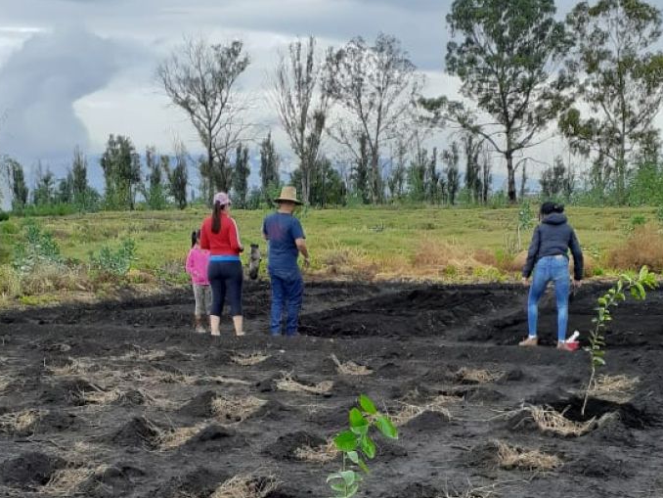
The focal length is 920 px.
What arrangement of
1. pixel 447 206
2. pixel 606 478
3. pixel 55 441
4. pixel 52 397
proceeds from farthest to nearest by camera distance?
pixel 447 206, pixel 52 397, pixel 55 441, pixel 606 478

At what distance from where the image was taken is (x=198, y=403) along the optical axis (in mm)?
6760

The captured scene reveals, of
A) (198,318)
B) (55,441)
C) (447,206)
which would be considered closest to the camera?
(55,441)

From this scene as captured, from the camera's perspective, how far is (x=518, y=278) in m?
16.0

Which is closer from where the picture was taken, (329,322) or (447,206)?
(329,322)

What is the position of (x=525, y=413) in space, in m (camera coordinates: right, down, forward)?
(1.31, 1.11, 6.19)

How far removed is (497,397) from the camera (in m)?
7.08

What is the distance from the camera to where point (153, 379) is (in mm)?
7974

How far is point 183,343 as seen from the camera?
31.7ft

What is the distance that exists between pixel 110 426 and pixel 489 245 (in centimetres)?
1554

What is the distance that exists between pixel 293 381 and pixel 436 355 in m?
1.75

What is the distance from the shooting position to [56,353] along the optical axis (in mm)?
9309

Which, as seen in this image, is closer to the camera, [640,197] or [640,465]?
[640,465]

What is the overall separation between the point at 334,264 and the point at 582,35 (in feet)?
102

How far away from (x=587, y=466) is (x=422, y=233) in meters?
19.2

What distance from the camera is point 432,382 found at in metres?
7.75

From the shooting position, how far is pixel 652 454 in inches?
217

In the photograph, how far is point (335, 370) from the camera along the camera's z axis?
27.5 ft

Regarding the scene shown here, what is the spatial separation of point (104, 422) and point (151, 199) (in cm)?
3978

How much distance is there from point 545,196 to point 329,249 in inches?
1206

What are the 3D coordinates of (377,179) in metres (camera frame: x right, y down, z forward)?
(2.34, -3.49, 46.75)

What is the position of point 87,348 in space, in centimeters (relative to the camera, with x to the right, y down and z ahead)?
(-251, 103, 945)
